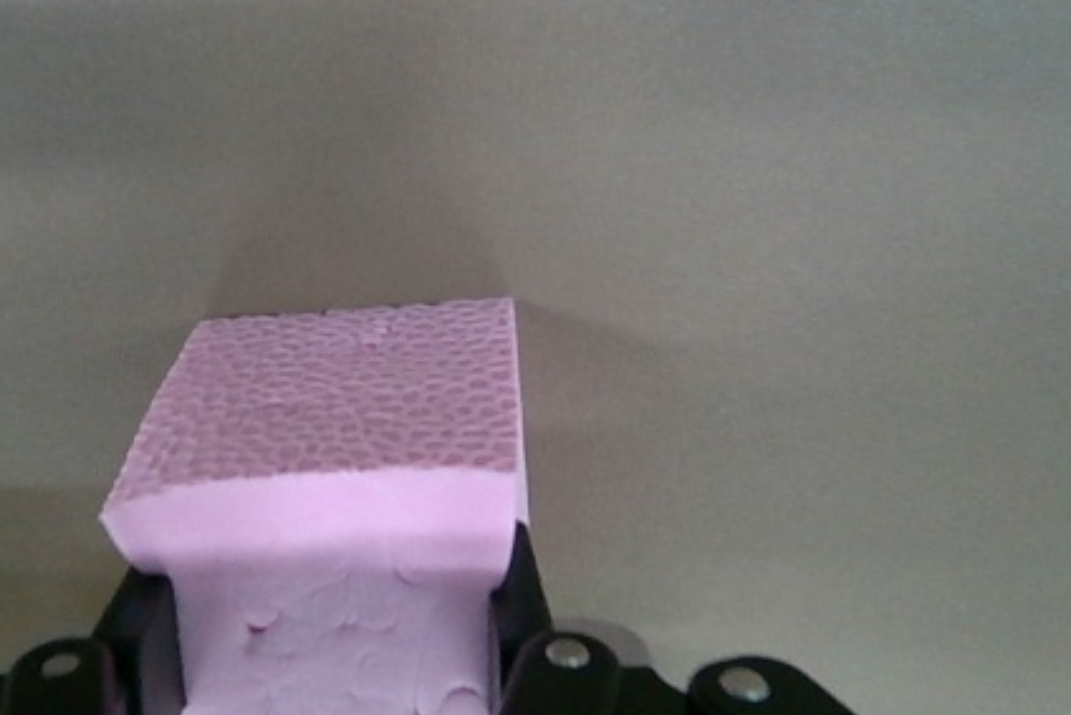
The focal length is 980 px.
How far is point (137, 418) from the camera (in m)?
0.196
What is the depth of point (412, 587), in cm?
13.5
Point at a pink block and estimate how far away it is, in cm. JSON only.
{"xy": [322, 486], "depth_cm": 12.9}
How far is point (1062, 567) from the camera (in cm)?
18.8
